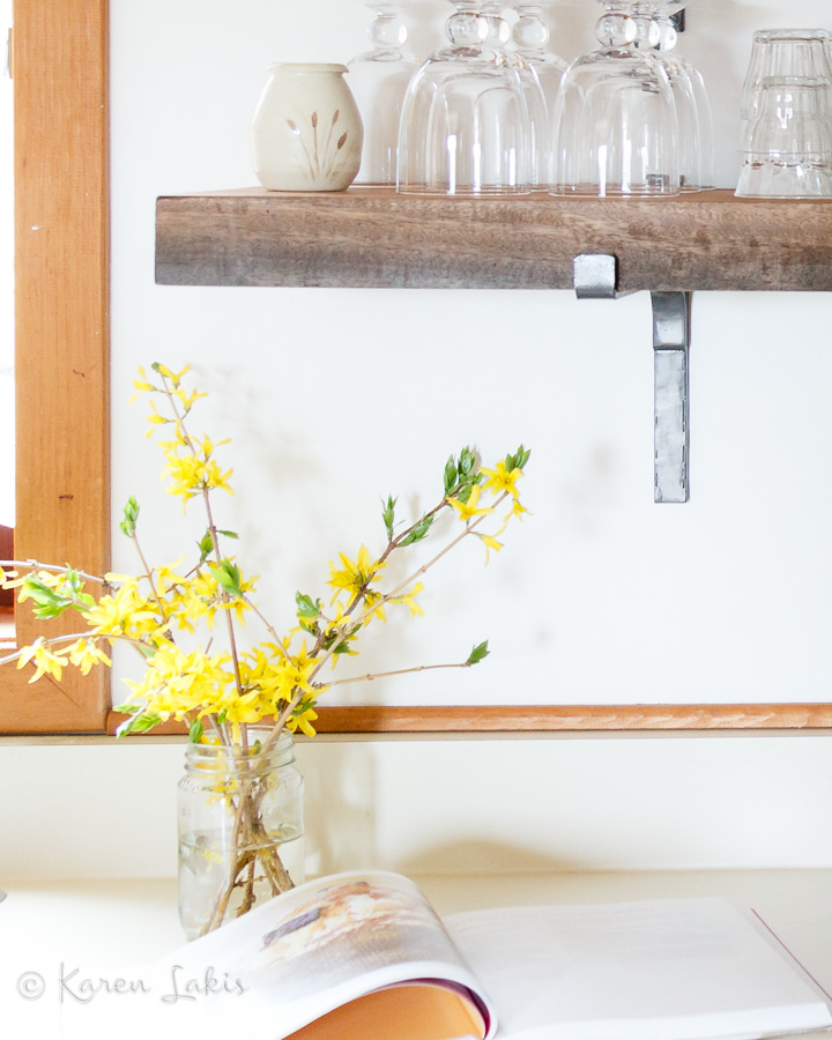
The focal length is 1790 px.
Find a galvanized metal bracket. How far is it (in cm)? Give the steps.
Position in the image: (663, 371)
Edges: (615, 258), (686, 500)
Apparent span = √((686 - 615)² + (500 - 258)²) = 252 px
True span ≈ 20.0 cm
Depth = focal length × true span / apparent span = 1790 × 20.0 / 252 = 142.1 cm
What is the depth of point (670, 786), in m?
1.429
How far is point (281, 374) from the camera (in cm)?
142.2
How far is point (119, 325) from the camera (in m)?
1.413
